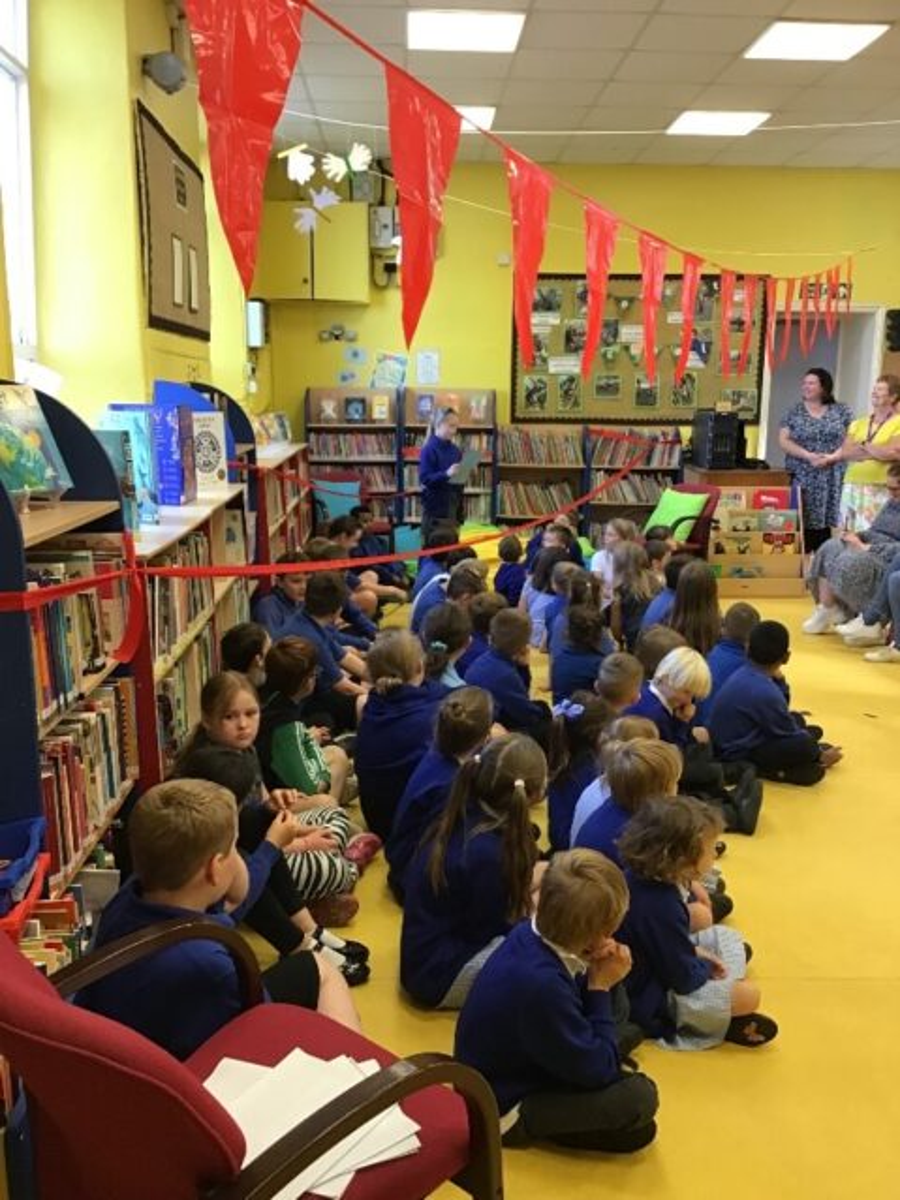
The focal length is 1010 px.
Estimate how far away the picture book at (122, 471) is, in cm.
299.4
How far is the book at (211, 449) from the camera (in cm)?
424.2
